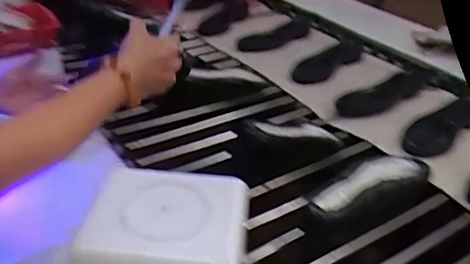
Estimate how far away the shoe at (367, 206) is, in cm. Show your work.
Edge pixels: (306, 228), (428, 167)
True size parallel to the image plane ≈ 21.5 cm
Size in pixels = √((428 - 306)² + (228 - 167)²) = 136 px
Focal length ≈ 490 px
Distance = focal length × true size / size in pixels = 490 × 21.5 / 136 = 77.5 cm
